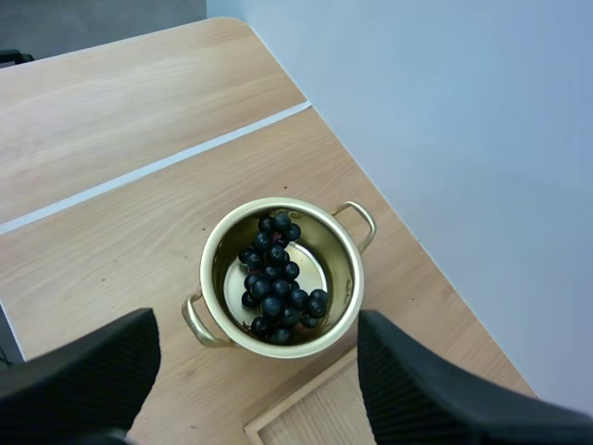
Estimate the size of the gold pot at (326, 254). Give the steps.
Real size ≈ 16.4 cm
Opposite edges: (201, 261), (363, 288)
Apparent size = √((363 - 201)² + (288 - 261)²) = 164 px
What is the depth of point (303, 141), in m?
0.522
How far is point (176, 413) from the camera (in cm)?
35.0
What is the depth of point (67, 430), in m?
0.074
